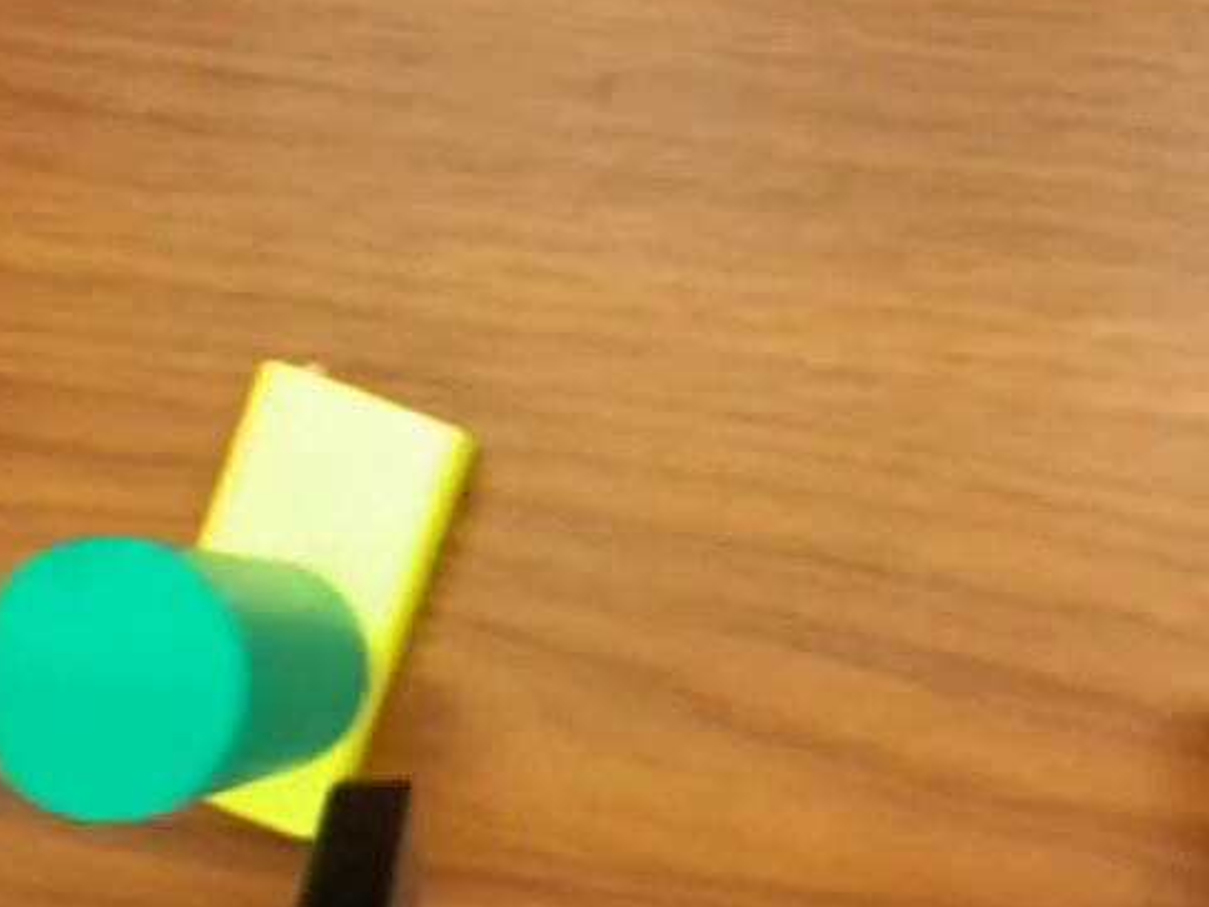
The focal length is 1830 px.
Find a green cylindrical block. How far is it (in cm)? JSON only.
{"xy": [163, 660], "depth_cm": 18.7}
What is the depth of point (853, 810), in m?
0.28
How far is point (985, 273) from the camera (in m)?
0.27
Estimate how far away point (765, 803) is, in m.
0.28
